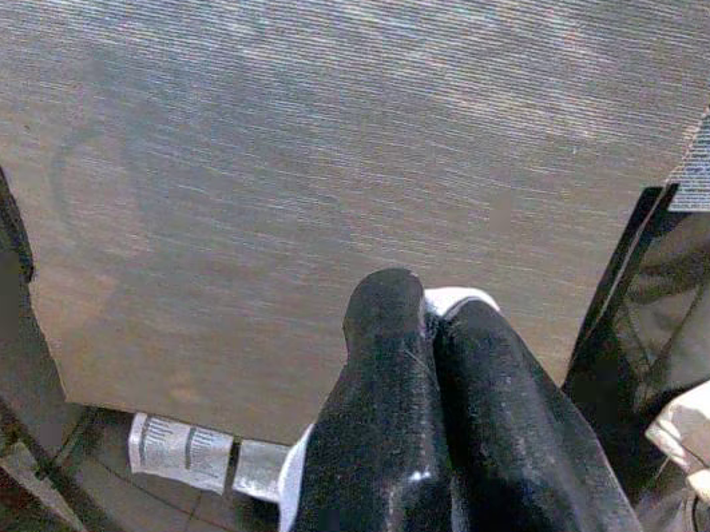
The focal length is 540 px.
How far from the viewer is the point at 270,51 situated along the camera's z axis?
216mm

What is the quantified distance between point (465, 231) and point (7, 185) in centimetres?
24.1

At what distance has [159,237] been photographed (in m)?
0.281

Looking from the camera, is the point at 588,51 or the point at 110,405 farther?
the point at 110,405

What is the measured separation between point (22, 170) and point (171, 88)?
0.106 metres

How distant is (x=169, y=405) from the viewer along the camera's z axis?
0.364 meters

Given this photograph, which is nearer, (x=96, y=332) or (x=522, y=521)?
(x=522, y=521)

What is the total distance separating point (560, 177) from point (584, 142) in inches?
0.66

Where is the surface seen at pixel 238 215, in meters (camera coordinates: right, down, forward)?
(-0.055, -0.024, 0.262)

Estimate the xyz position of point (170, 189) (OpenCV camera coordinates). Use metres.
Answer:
(-0.088, -0.037, 0.262)

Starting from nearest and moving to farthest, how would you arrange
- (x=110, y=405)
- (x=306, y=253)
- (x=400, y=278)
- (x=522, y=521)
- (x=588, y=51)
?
1. (x=522, y=521)
2. (x=400, y=278)
3. (x=588, y=51)
4. (x=306, y=253)
5. (x=110, y=405)

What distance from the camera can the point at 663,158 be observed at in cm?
20.7

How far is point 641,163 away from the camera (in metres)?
0.210

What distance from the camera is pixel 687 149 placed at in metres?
0.204

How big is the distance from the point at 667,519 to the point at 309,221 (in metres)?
0.285

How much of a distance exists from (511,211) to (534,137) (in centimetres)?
3.4

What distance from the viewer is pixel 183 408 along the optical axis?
363 millimetres

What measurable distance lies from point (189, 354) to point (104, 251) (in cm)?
7.7

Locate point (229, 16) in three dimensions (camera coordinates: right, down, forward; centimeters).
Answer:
(-4.9, -9.7, 21.2)

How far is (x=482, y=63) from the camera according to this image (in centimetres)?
20.2

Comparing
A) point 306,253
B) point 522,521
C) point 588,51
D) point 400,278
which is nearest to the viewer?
point 522,521

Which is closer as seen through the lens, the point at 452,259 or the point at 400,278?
the point at 400,278

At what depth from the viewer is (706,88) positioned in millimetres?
191
